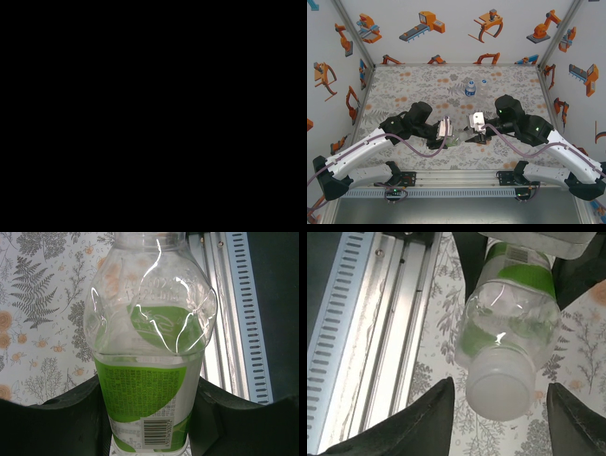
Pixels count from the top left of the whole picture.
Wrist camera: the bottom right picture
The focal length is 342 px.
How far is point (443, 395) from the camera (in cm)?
12.3
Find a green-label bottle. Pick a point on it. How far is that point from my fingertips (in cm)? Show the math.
Where the fingertips would meet: pixel (500, 389), depth: about 14.9 cm
Green-label bottle: pixel (506, 313), depth: about 18.2 cm
Ahead = object depth - fingertip depth = 18.2 - 14.9 = 3.3 cm
Right of the fingertips: about 0.3 cm
Down from the fingertips: about -3.7 cm
Distance = sqrt(ahead^2 + right^2 + down^2) = sqrt(3.3^2 + 0.3^2 + (-3.7)^2) = 5.0 cm
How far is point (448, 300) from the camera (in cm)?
46.9
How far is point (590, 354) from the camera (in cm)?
49.3
